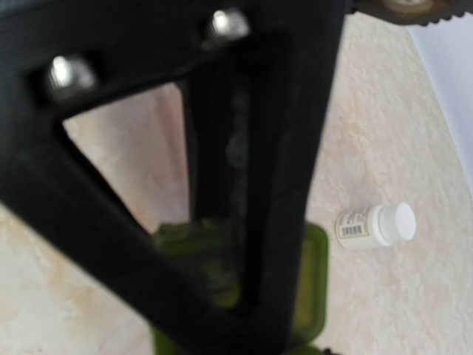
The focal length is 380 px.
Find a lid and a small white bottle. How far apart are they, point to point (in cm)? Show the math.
Lid: at (397, 225), depth ≈ 26.1 cm
Small white bottle: at (378, 225), depth ≈ 27.2 cm
Difference in the image plane ≈ 1.1 cm
Depth difference = 27.2 - 26.1 = 1.1 cm
Distance = sqrt(difference in the image plane^2 + depth difference^2) = sqrt(1.1^2 + 1.1^2) = 1.6 cm
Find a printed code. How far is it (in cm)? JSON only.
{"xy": [349, 231], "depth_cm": 29.3}
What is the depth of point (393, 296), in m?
0.332
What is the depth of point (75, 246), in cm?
4.7
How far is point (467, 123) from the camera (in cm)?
49.1
